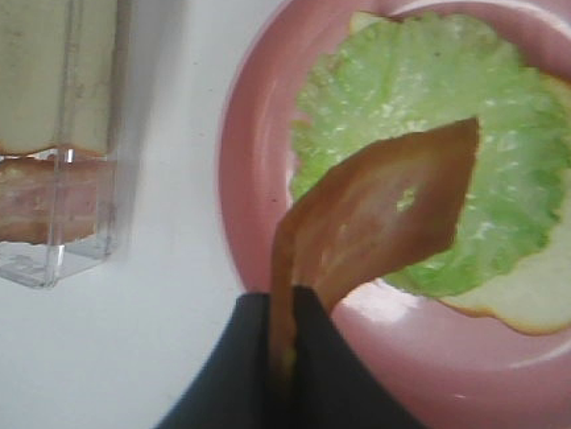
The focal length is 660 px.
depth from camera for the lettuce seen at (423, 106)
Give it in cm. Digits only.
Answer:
26.9
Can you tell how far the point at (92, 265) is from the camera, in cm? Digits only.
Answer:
38.5
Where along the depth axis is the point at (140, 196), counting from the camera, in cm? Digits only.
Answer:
37.6
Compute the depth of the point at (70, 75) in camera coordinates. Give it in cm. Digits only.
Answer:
33.1
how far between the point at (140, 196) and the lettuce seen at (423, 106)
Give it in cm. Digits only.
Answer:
17.9
